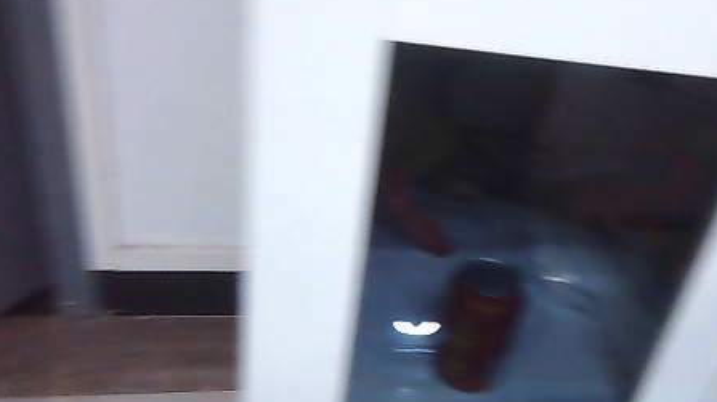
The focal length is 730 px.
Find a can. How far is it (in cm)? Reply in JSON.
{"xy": [480, 325], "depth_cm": 60.4}
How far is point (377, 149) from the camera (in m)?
0.45
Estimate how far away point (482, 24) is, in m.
0.41
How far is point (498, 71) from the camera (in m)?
0.46
